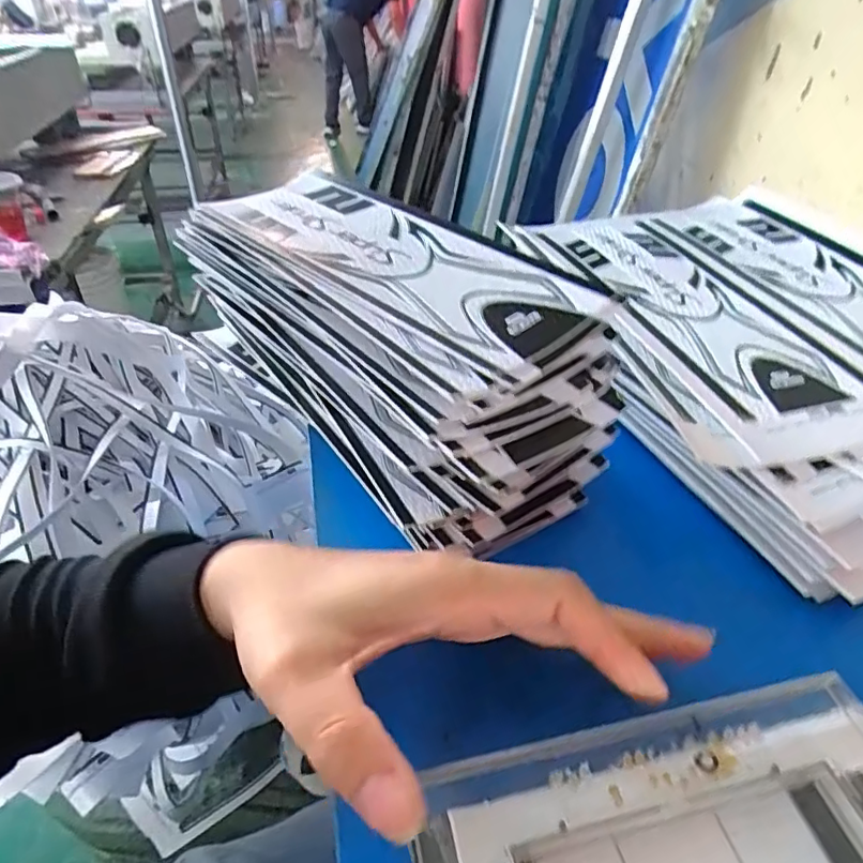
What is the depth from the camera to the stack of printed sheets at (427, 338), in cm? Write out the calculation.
Edges: (305, 172), (582, 503)
True size across the line of sight ≈ 26.0 cm
Apparent size = √((582 - 305)² + (503 - 172)²) = 432 px
Focal length ≈ 610 px
Depth = focal length × true size / apparent size = 610 × 26.0 / 432 = 36.7 cm
